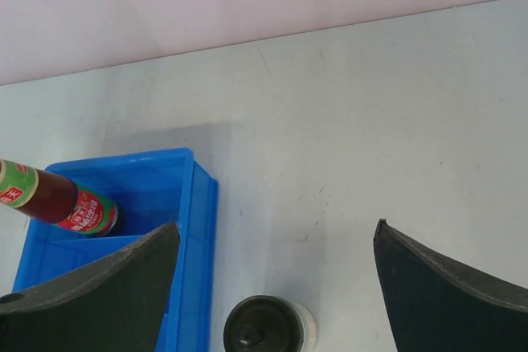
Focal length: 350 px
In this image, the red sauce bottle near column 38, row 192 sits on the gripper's left.
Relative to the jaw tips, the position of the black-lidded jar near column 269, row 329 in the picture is lower.
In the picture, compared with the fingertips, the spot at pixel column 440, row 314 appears lower.
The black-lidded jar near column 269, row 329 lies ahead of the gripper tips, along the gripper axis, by 5 millimetres.
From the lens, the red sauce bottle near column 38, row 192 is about 329 millimetres away.
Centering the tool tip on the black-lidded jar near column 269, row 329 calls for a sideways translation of 5 millimetres left.
